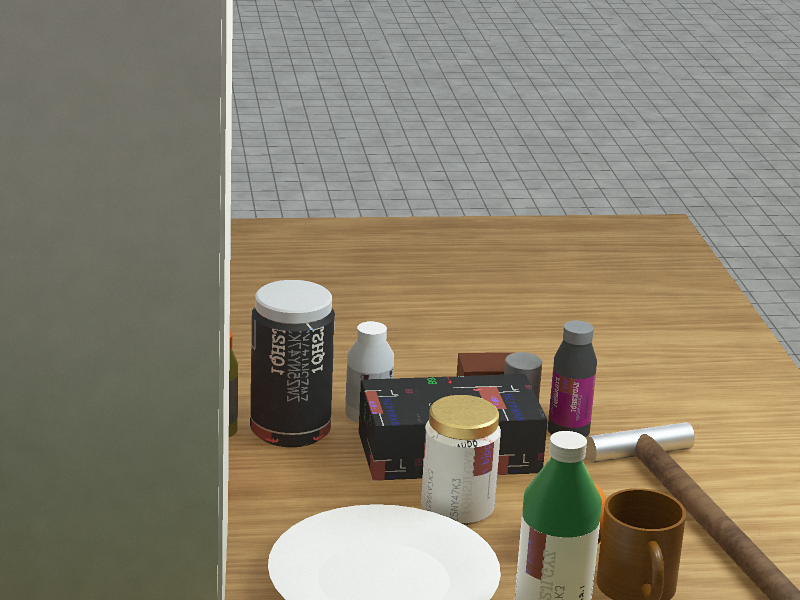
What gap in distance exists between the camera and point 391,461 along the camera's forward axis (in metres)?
1.783

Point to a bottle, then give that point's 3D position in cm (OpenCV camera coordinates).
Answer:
(559, 526), at (13.1, 18.5, 150.4)

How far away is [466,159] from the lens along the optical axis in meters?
4.411

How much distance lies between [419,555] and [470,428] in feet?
0.407

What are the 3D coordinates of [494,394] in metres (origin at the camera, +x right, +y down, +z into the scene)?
(0.094, 0.094, 1.832)

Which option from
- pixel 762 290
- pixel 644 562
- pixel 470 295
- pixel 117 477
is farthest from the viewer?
pixel 762 290

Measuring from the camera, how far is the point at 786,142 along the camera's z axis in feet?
15.195

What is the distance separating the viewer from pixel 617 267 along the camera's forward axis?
228.9 centimetres

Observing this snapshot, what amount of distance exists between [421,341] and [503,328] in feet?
0.342

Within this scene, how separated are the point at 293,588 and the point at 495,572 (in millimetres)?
179

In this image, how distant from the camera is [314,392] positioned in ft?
5.960

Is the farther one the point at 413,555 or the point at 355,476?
the point at 355,476

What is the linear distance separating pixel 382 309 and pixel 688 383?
371 mm

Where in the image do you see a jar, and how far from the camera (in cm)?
(292, 363), 179.4 cm

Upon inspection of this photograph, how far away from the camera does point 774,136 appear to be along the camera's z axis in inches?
183.80

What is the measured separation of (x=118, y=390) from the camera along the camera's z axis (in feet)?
4.501

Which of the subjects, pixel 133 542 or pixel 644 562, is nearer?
pixel 133 542

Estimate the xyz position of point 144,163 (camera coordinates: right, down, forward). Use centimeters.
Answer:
(-18.0, -9.6, 129.7)

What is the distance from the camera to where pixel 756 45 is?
5.394 metres
